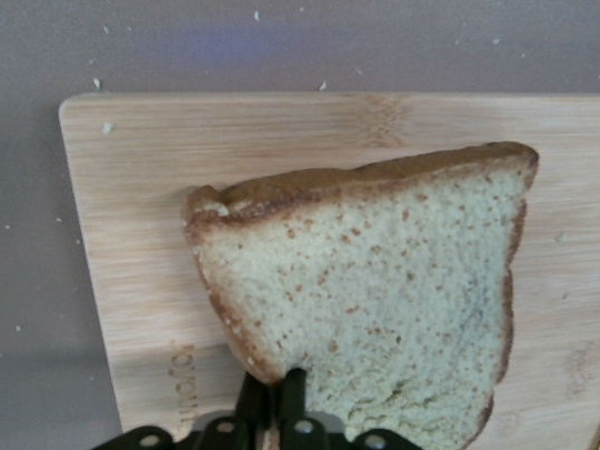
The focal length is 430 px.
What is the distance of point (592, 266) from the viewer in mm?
183

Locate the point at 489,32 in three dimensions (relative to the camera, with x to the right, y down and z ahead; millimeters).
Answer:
(68, -69, 154)

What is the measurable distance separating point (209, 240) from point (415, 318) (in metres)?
0.073

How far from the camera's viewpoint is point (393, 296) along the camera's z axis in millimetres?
138

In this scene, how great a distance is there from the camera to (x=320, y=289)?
13.2cm

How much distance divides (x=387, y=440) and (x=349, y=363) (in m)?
0.038

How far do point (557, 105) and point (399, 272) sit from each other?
0.087 m

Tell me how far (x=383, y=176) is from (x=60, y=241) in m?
0.113

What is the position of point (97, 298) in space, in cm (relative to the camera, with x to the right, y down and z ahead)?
(-6.9, 2.5, 14.5)

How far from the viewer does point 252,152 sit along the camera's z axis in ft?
0.457

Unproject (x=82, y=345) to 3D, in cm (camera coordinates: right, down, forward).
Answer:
(-8.4, 4.7, 16.5)

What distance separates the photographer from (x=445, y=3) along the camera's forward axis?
148 mm

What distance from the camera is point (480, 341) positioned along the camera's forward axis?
0.503ft

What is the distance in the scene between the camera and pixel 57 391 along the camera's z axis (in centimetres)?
16.9

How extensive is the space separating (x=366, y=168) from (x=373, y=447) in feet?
0.273

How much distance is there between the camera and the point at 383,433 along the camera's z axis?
109 millimetres

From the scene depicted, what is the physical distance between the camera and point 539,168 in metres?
0.162

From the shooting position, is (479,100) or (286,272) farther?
(479,100)

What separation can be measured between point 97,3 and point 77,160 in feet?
0.153
